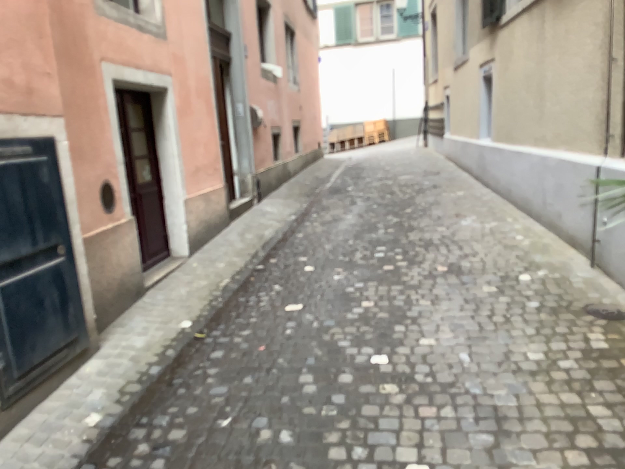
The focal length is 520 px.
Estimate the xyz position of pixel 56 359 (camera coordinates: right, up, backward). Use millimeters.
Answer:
(-1396, -691, -2867)

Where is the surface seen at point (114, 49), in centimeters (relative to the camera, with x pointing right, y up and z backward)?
(-146, 140, -390)

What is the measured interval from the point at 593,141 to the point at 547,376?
2.25 m

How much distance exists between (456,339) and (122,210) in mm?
2605

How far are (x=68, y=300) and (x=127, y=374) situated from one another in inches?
21.4

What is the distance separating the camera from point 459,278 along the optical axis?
4.09 m

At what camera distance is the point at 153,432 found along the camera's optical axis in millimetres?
2473

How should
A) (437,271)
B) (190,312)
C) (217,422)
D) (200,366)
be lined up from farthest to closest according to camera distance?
1. (437,271)
2. (190,312)
3. (200,366)
4. (217,422)

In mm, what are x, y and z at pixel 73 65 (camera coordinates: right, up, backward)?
(-1508, 1087, -3324)

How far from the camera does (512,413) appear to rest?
7.76ft

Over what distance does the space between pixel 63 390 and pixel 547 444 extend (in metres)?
2.42

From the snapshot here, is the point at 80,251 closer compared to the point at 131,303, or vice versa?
the point at 80,251

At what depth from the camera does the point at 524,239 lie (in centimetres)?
496

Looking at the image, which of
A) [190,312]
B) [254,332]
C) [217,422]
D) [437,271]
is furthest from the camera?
[437,271]

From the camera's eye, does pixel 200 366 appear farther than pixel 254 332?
No

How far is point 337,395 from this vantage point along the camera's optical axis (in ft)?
8.66

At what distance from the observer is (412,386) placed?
2662mm

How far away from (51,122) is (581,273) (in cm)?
380

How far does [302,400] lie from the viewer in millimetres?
2625

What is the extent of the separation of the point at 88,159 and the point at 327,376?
211 centimetres

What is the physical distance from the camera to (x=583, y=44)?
13.8 ft

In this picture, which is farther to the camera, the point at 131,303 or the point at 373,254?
the point at 373,254

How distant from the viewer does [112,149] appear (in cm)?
378
